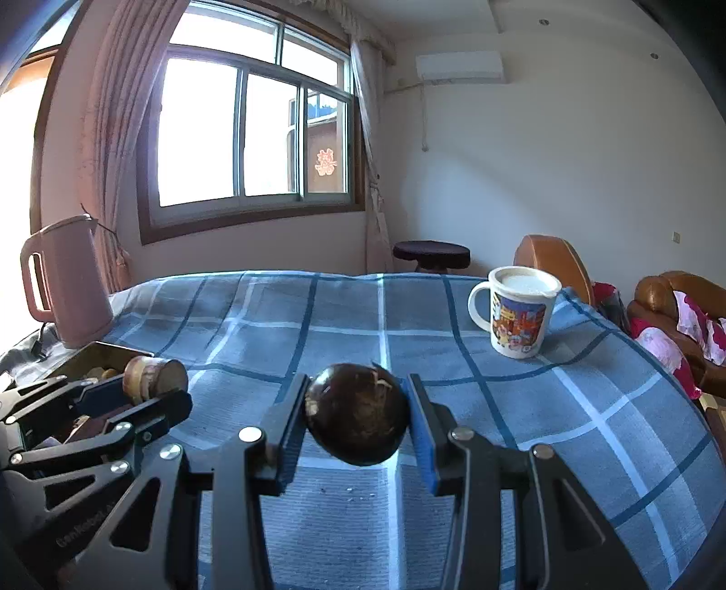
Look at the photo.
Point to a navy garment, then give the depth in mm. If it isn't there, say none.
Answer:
none
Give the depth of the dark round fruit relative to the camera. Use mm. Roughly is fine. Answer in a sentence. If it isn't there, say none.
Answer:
From the viewpoint of this photo, the dark round fruit is 94mm away.
